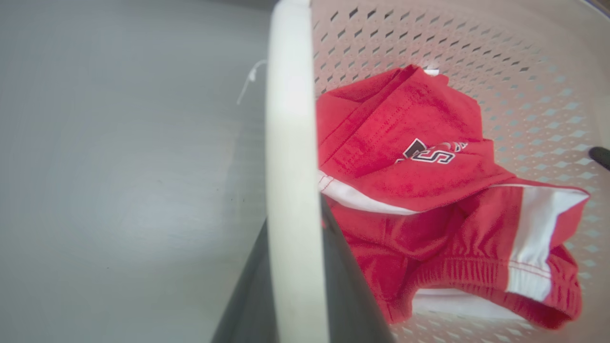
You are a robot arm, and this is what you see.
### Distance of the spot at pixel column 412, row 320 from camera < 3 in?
No

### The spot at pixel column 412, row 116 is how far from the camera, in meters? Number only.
0.165

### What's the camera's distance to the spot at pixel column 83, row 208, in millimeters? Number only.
183

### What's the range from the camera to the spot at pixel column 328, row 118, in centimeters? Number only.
17.2

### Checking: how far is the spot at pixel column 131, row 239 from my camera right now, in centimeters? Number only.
19.2

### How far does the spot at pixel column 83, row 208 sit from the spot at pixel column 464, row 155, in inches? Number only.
11.6

